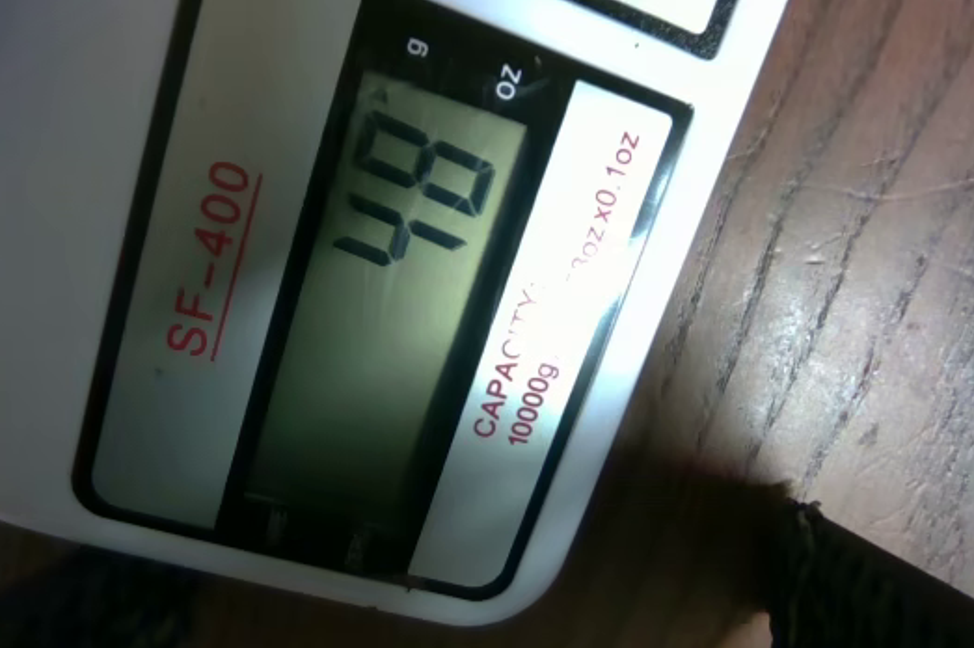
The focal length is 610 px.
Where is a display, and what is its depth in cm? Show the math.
Position in the image: (431, 149)
Edge pixels: (325, 512), (447, 99)
Size in the image = √((447 - 325)² + (512 - 99)²) = 431 px
Actual size ≈ 5.3 cm
Depth = focal length · actual size / size in the image = 610 · 5.3 / 431 = 7.5 cm
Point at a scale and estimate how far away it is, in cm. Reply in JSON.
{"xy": [293, 224], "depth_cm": 7.0}
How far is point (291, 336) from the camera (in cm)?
7.3
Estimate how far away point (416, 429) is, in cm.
7.7
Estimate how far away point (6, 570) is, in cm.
9.2
